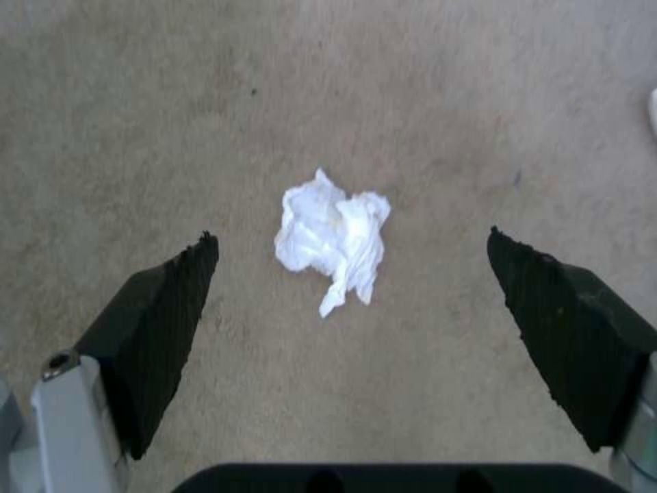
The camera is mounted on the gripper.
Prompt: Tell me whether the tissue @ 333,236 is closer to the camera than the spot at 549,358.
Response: nope

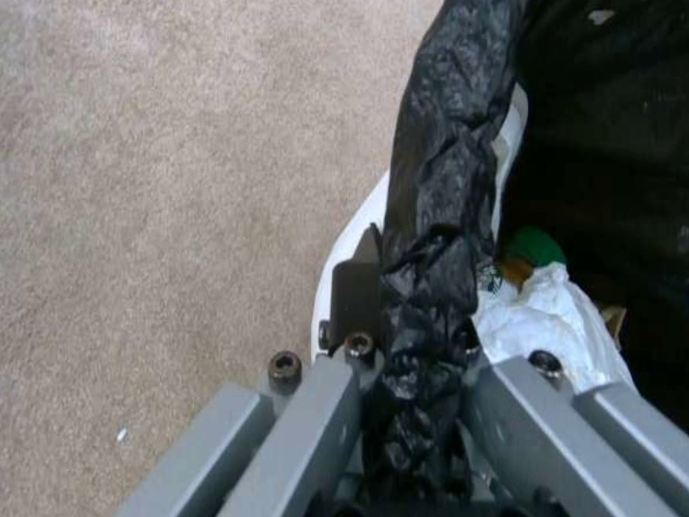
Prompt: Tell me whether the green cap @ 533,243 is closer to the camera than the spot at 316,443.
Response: nope

